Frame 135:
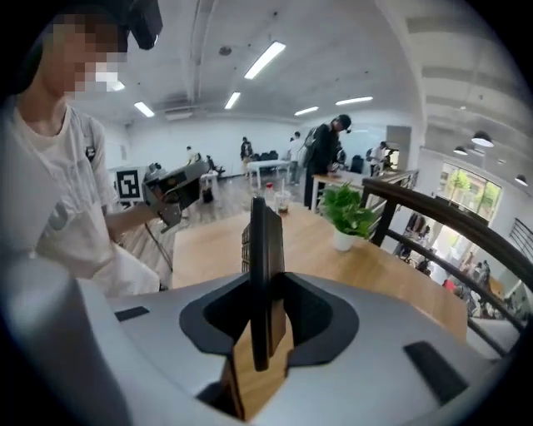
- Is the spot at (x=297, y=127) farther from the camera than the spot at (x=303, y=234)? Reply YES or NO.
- YES
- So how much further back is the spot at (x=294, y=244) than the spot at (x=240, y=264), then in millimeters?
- 101 mm
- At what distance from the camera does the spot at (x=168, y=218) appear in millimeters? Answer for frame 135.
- 229 mm
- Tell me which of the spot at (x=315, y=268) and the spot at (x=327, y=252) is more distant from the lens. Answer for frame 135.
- the spot at (x=327, y=252)
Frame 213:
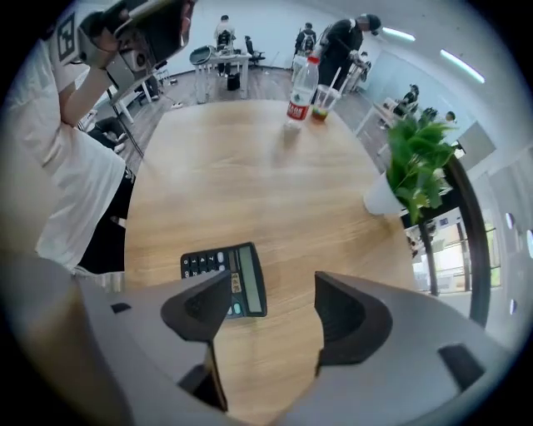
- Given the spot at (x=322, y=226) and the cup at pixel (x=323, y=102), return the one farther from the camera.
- the cup at pixel (x=323, y=102)
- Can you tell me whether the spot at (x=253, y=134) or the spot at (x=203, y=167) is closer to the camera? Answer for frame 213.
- the spot at (x=203, y=167)
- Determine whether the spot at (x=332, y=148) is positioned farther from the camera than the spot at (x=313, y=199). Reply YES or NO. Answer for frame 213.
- YES
